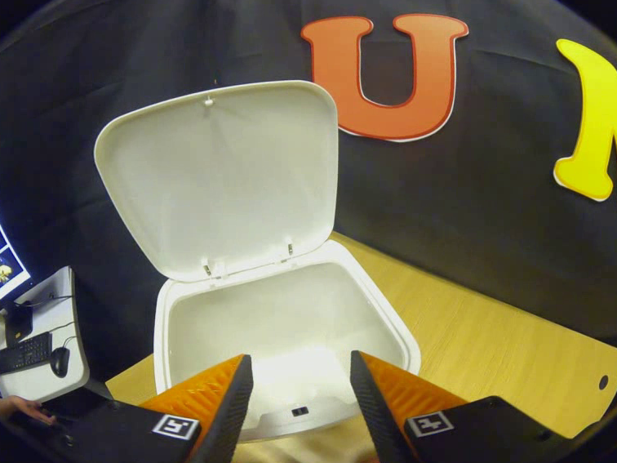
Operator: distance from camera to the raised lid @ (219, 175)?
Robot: about 19.3 centimetres
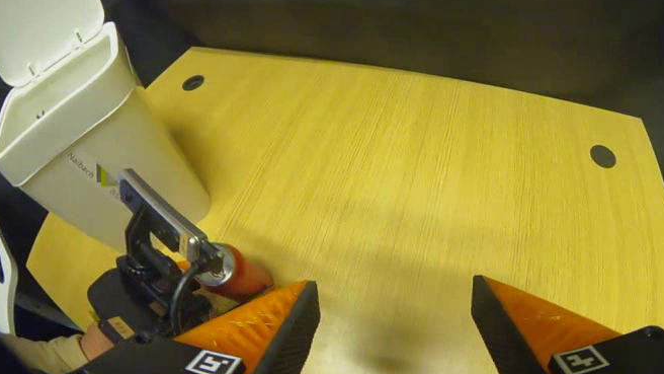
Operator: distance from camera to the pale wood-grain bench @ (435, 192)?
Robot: about 44.6 centimetres
